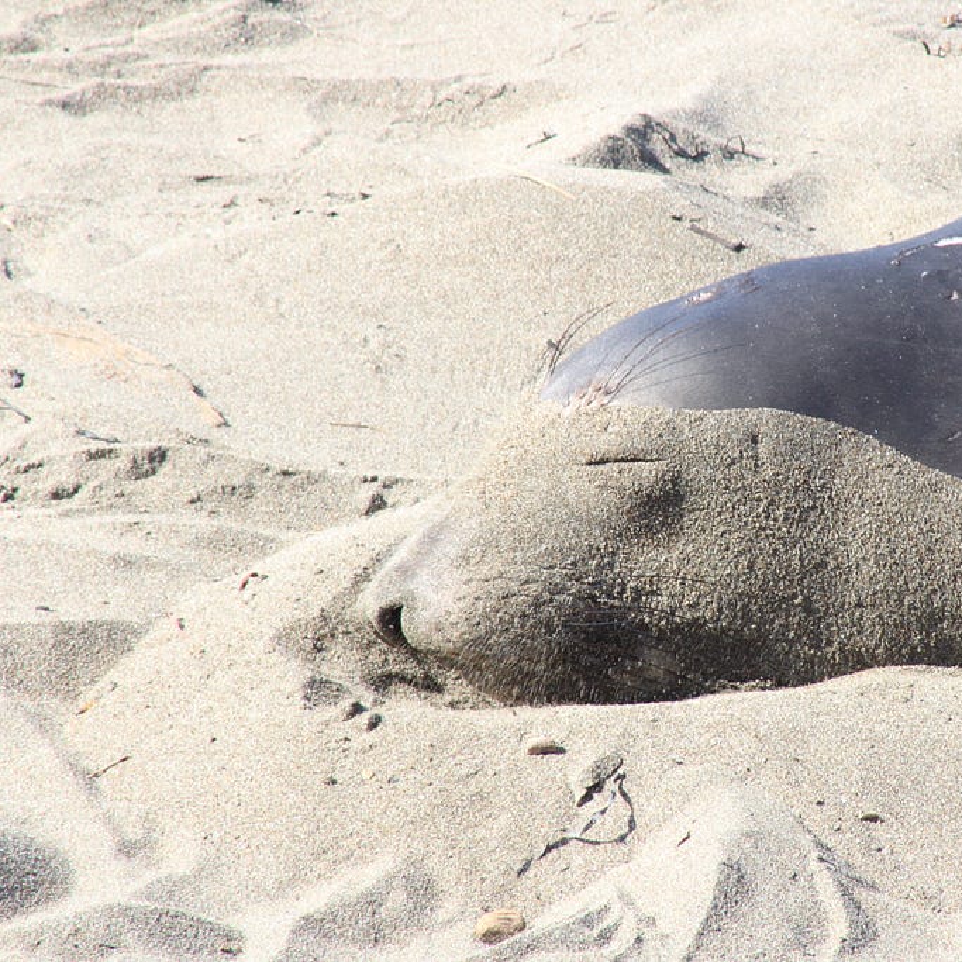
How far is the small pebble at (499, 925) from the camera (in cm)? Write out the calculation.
Edges: (474, 936), (522, 915)
Actual size ~ 3.1 cm
Size in the image = sqrt((522 - 474)**2 + (936 - 915)**2) = 52 px
Focal length ~ 17210 px
Distance = focal length * actual size / size in the image = 17210 * 3.1 / 52 = 1026.0 cm
